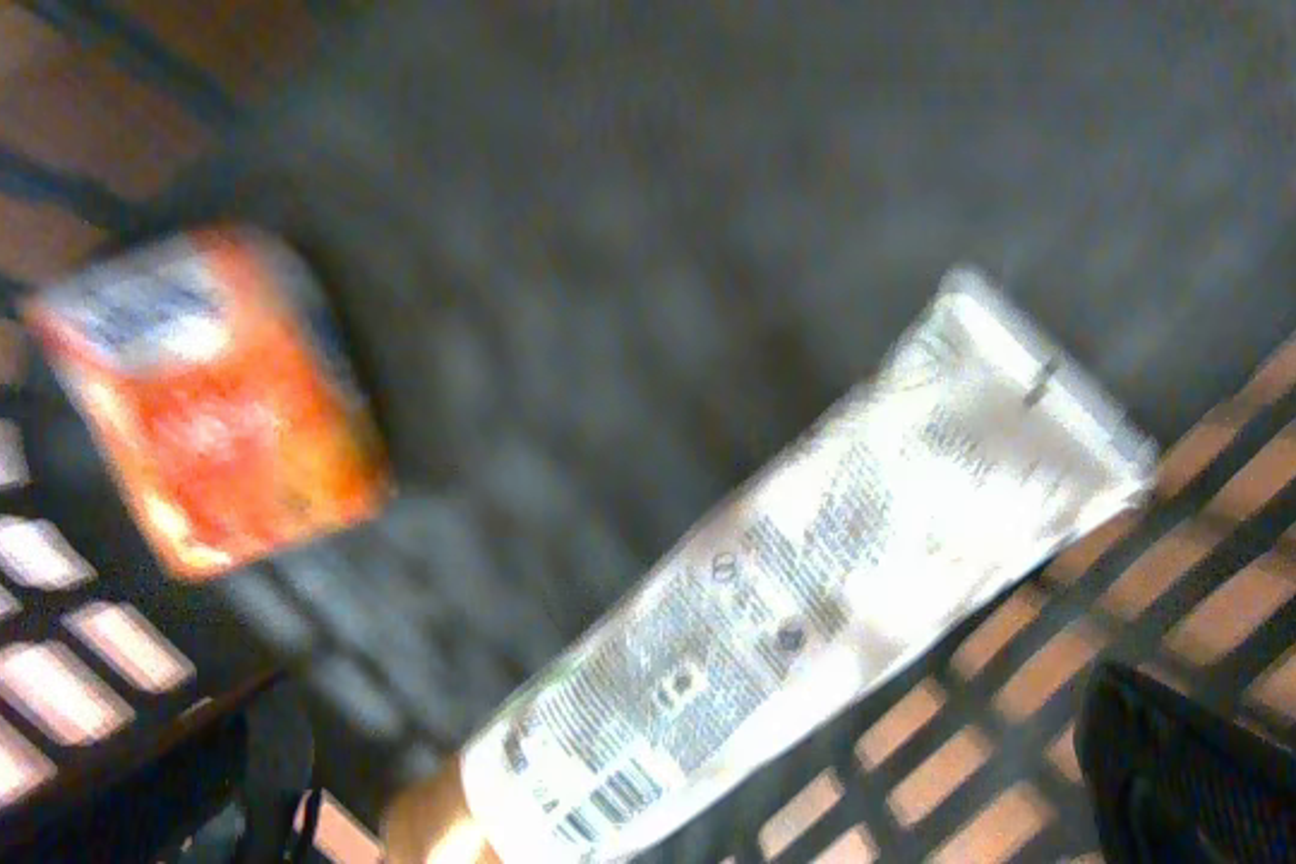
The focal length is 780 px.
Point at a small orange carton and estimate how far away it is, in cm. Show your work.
Location: (186, 327)
Opposite edges: (149, 249), (273, 548)
Apparent size = sqrt((273 - 149)^2 + (548 - 249)^2) = 324 px
Physical size: about 7.6 cm
Depth = focal length * physical size / apparent size = 780 * 7.6 / 324 = 18.3 cm
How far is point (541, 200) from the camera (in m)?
0.219
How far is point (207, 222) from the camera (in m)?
0.207
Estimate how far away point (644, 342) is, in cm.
22.5
